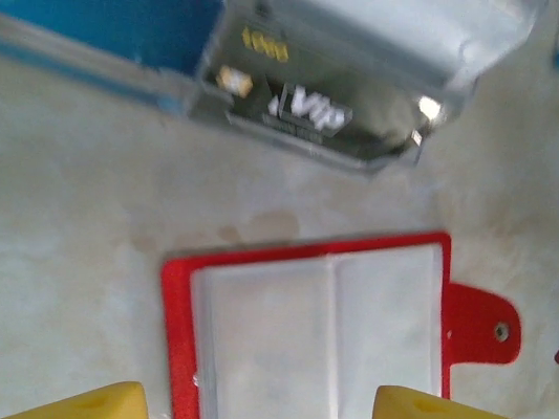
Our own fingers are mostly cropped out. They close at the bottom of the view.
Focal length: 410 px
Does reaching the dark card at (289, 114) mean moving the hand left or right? right
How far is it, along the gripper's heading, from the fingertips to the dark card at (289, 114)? approx. 10cm
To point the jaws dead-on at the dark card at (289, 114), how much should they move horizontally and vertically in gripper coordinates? right by 1cm; up by 5cm
